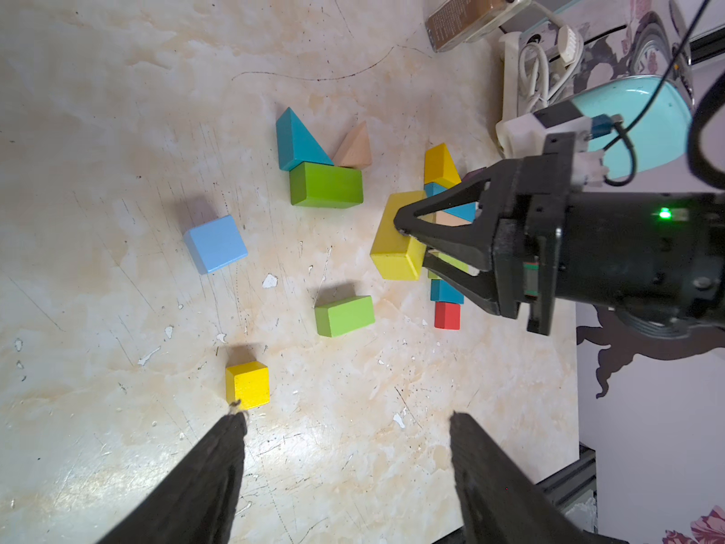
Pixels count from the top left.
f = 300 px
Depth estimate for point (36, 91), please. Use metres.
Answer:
Roughly 0.164 m
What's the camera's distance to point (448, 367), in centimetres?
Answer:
Roughly 39.9 cm
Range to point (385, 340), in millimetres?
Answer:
Roughly 334 mm
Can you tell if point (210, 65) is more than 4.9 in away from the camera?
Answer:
Yep
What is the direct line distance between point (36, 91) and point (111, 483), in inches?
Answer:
Roughly 9.0 in
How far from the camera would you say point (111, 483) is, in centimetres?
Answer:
Roughly 18.4 cm
